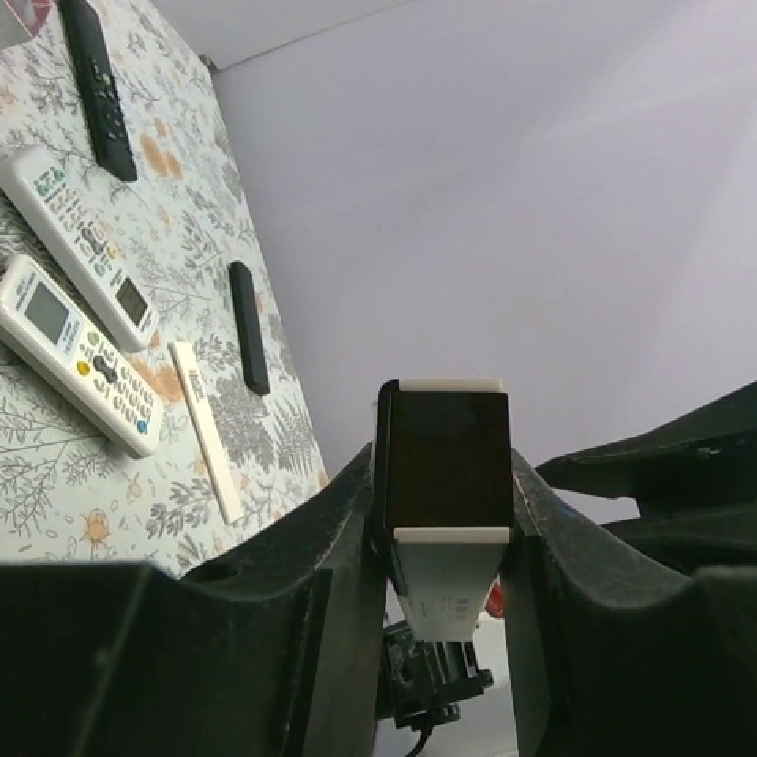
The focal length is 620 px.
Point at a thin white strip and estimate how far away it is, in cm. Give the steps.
Position in the image: (194, 387)
Edge pixels: (179, 343), (235, 519)
Size in pixels = √((235 - 179)² + (519 - 343)²) = 185 px
Actual size ≈ 14.9 cm
Distance = focal length · actual size / size in pixels = 620 · 14.9 / 185 = 49.9 cm
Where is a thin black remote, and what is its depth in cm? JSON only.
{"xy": [243, 290], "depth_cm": 66.9}
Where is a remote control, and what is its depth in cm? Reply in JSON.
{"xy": [32, 180], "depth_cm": 34.3}
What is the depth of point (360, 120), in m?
0.86
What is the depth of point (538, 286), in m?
0.83
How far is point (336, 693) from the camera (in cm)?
7.3
